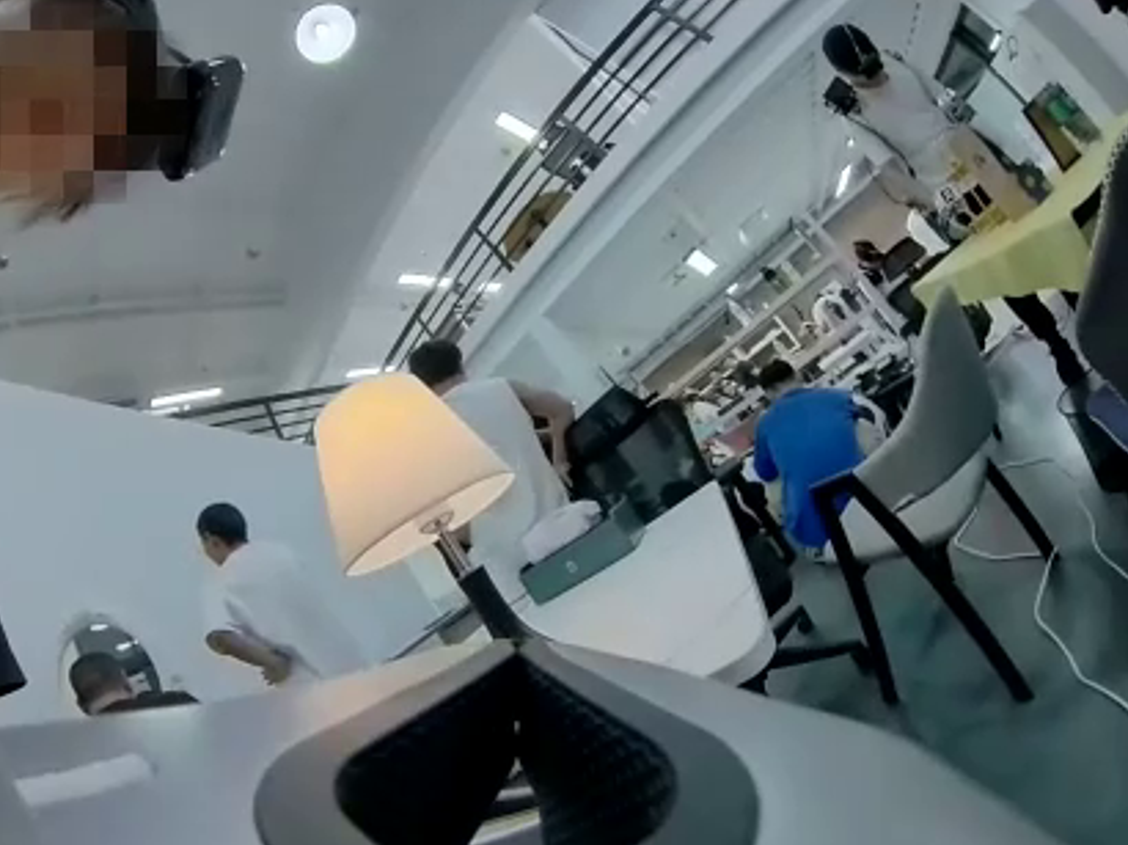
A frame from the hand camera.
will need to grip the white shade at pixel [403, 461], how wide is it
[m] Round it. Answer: Approximately 0.15 metres
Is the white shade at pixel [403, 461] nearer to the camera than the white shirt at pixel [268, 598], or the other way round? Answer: The white shade
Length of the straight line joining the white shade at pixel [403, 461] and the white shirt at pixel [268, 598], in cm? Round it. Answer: Approximately 111 centimetres
